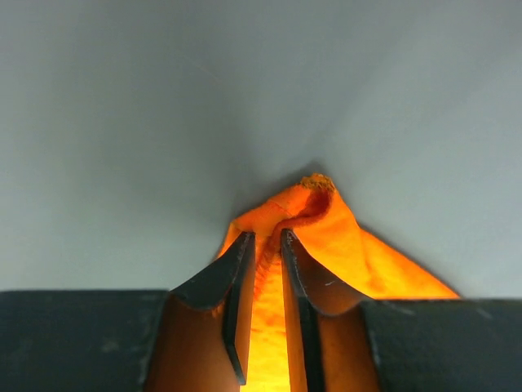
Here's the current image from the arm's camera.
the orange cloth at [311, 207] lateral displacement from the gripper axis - right by 1.9 cm
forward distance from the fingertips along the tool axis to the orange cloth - 0.7 cm
